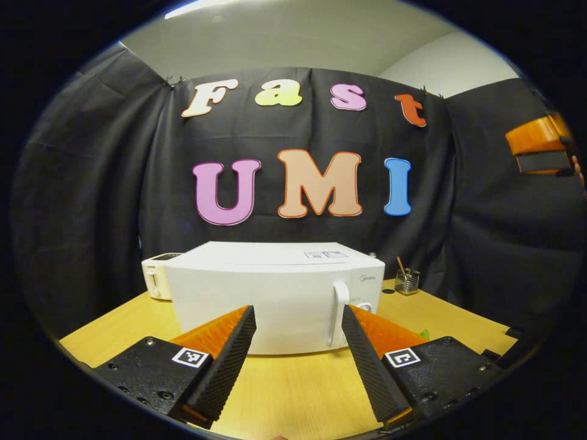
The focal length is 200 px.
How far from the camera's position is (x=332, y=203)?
0.773 m

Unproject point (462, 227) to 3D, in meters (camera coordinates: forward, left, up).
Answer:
(0.724, -0.862, -0.038)

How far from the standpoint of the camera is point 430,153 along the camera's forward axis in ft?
2.574

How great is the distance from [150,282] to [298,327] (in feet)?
1.881

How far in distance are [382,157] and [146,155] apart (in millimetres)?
1146

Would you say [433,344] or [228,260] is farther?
[228,260]

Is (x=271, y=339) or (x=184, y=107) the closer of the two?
(x=271, y=339)

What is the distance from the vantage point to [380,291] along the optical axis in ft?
1.092

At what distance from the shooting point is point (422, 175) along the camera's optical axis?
79.7cm

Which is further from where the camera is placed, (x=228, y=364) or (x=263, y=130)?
(x=263, y=130)

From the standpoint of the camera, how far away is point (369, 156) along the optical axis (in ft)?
2.556

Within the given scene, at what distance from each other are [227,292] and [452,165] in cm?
117.9

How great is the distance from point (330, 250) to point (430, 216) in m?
0.674

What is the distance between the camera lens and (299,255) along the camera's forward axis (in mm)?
417

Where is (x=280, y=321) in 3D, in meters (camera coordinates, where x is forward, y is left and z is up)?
(0.303, 0.023, -0.204)

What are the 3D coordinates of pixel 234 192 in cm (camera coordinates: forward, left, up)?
(77.4, 24.3, 12.8)

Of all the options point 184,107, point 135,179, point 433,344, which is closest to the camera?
point 433,344

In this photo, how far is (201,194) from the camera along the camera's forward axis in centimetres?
77.4

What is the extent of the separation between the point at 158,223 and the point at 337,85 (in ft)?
3.899

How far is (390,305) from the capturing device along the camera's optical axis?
0.551 m

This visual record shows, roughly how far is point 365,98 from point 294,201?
0.736 meters

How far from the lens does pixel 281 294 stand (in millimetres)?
299

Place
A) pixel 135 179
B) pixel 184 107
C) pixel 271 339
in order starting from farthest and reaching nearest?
pixel 184 107, pixel 135 179, pixel 271 339
